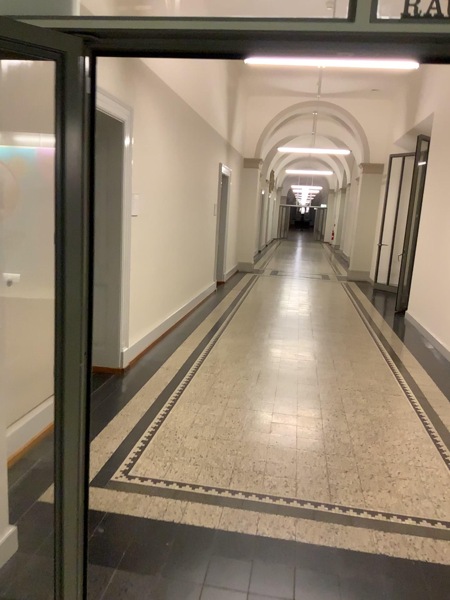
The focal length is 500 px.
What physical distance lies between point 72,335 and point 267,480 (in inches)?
74.6

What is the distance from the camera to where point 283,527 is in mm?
2609

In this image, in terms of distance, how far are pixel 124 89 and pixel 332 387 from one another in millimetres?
3326

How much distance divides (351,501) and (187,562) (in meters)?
1.08

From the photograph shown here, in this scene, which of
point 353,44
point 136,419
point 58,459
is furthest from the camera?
point 136,419

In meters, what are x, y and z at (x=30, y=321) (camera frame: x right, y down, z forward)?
(-0.60, 0.09, 1.54)

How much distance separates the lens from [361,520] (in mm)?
2713

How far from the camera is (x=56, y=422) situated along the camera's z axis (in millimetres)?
1601

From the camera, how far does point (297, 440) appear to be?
3627 millimetres

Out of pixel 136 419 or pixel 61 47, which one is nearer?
pixel 61 47

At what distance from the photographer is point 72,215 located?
5.24 feet

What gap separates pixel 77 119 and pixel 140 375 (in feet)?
11.5

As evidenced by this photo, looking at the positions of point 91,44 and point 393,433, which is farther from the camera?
point 393,433

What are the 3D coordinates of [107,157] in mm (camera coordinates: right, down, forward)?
(-1081, -1268, 4625)

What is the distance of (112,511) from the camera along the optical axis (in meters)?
2.66

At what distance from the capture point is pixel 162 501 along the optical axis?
9.07ft

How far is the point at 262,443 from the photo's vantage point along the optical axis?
3.56 meters

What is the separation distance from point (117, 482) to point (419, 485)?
187cm

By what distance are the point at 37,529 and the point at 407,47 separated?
1.91 meters

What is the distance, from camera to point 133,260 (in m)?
4.79

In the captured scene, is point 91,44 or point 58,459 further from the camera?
point 58,459

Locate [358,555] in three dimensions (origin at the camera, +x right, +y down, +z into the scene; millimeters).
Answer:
(657, 1280, 2430)

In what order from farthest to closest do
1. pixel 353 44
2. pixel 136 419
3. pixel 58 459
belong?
pixel 136 419 → pixel 58 459 → pixel 353 44
